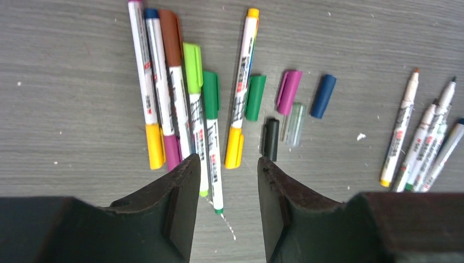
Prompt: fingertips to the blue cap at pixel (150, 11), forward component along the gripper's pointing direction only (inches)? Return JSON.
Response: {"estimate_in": 3.9}

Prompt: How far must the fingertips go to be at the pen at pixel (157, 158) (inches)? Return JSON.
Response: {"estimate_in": 3.3}

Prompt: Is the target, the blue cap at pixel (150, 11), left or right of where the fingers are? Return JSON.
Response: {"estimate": "left"}

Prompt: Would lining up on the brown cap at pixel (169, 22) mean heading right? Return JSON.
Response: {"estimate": false}

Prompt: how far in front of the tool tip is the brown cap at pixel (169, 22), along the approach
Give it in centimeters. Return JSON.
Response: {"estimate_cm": 9.6}

